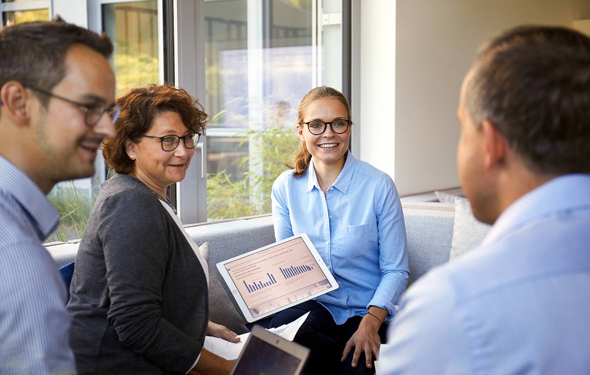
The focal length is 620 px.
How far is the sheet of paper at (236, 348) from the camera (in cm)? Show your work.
Edge pixels: (203, 346), (303, 323)
Real span: about 33.9 cm
Apparent span = sqrt((303 - 203)^2 + (346 - 323)^2) = 103 px
Depth = focal length * real span / apparent span = 620 * 33.9 / 103 = 204.1 cm
